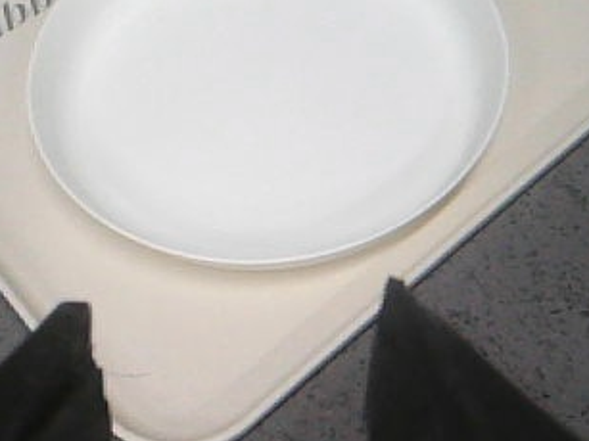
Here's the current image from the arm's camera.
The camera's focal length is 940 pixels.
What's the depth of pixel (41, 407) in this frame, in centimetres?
9.2

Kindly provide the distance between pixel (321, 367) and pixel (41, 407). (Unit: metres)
0.222

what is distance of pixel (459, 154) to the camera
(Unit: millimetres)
343

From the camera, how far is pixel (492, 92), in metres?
0.351

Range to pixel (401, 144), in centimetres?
35.0

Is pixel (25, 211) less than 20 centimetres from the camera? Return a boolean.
false

